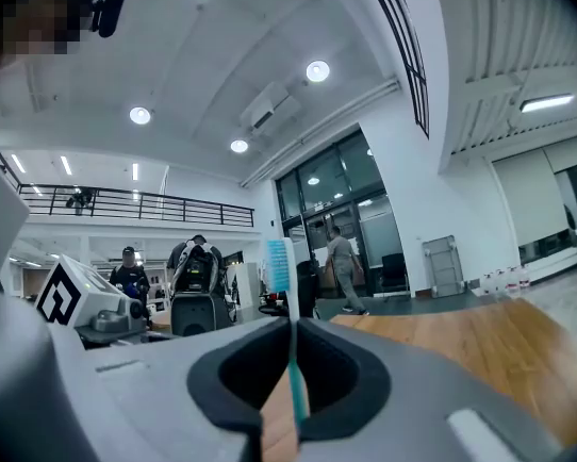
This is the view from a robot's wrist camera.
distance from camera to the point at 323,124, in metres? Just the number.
4.116
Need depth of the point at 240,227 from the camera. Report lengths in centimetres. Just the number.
571.1
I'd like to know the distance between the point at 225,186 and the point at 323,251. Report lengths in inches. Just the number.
177.9
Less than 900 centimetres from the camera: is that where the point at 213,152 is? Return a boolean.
true
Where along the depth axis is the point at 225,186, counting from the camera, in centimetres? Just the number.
611.1
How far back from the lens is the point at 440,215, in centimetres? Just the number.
247.8
